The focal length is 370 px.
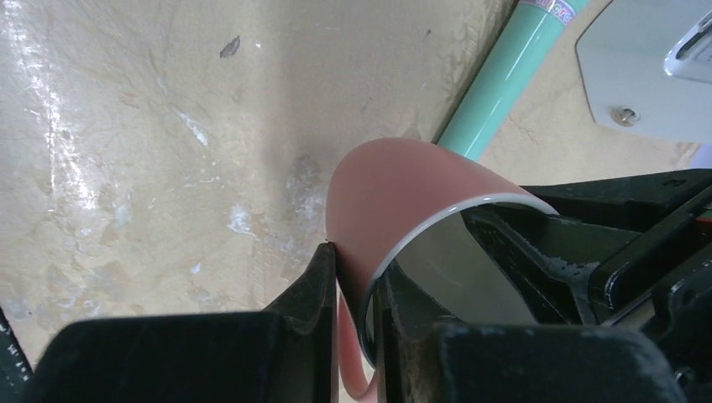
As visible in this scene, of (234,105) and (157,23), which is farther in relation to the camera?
(234,105)

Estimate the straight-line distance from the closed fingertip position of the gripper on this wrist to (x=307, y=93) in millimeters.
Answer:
129

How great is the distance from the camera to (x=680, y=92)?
0.258 m

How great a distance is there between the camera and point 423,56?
0.247 m

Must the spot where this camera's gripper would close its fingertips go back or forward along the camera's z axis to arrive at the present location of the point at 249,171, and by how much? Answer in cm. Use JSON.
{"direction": "forward", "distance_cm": 8.9}

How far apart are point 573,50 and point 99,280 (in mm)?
391

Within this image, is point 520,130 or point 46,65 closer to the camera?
point 46,65

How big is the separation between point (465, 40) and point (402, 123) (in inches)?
2.80

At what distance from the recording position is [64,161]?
0.635ft

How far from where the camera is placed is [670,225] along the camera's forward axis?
0.087 m

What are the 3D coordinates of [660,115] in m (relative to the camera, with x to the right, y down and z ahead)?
(0.236, -0.072, 0.286)

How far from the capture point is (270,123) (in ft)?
0.747

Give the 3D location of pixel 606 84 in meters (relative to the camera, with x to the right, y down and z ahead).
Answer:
(0.202, -0.101, 0.299)

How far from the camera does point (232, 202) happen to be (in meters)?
0.244

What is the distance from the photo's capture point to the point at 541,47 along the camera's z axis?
9.35 inches

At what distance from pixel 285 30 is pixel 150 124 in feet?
0.300

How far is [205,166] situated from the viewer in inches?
8.84

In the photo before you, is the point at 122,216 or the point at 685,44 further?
the point at 685,44

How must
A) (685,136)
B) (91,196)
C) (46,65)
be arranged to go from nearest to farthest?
(46,65), (91,196), (685,136)

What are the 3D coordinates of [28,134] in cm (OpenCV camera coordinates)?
(-16.9, -3.6, 18.2)

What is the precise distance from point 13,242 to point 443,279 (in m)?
0.236

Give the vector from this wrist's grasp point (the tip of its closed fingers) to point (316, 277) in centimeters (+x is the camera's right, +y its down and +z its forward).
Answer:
(-1.1, -0.7, -4.8)

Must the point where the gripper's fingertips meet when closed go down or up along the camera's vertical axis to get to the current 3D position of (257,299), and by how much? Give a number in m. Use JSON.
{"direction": "down", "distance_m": 0.048}

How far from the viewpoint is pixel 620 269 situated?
0.083 m

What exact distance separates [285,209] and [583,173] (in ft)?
1.038

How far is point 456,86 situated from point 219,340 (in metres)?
0.269

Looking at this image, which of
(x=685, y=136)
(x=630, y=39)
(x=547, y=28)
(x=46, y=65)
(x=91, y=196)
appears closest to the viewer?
(x=46, y=65)
